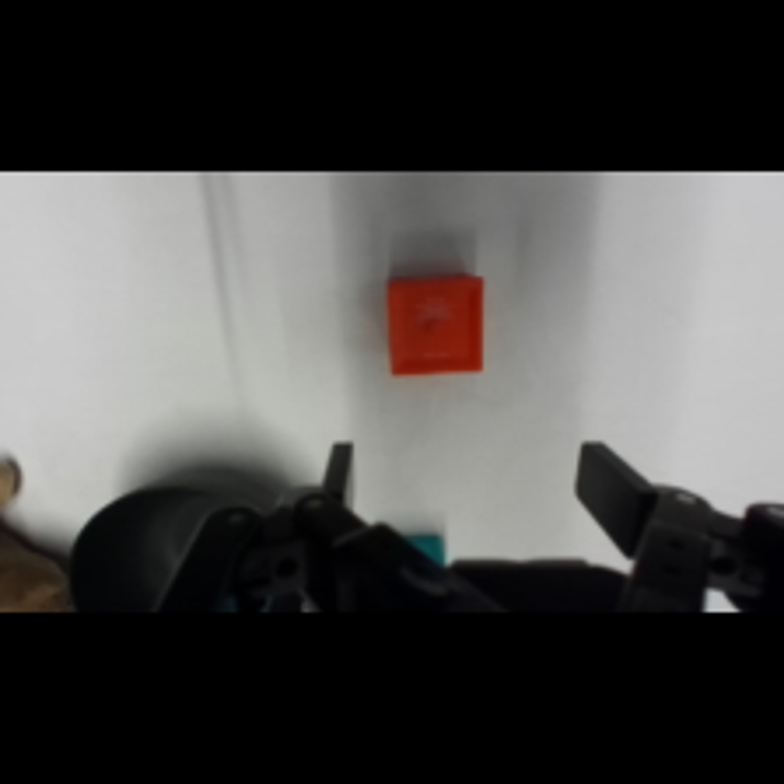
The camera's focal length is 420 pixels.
Operator: Let's figure out how wide the red cube at <435, 323> is. Use inches.
Robot: 2.1
Operator: How far is the red cube at <435, 323> from where the picture was taken, in inches?
Robot: 9.8
